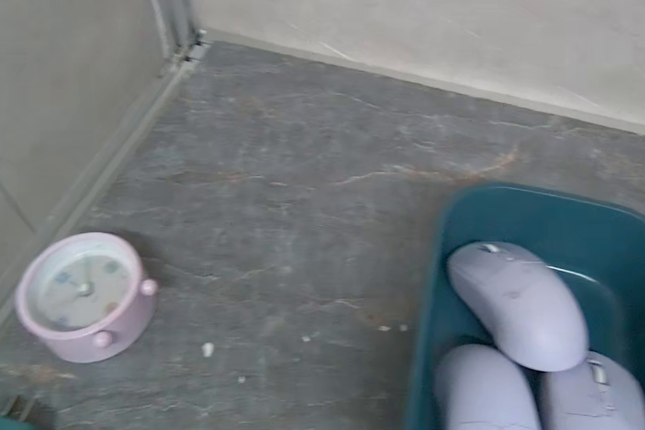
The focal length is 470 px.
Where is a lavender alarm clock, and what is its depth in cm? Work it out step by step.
Position in the image: (88, 290)
Endpoints: (43, 252), (133, 341)
Size in pixels = √((133 - 43)² + (341 - 252)²) = 127 px
Physical size ≈ 9.4 cm
Depth = focal length × physical size / size in pixels = 470 × 9.4 / 127 = 34.8 cm
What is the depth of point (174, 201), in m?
0.417
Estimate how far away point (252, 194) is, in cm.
42.1
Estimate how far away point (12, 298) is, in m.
0.370
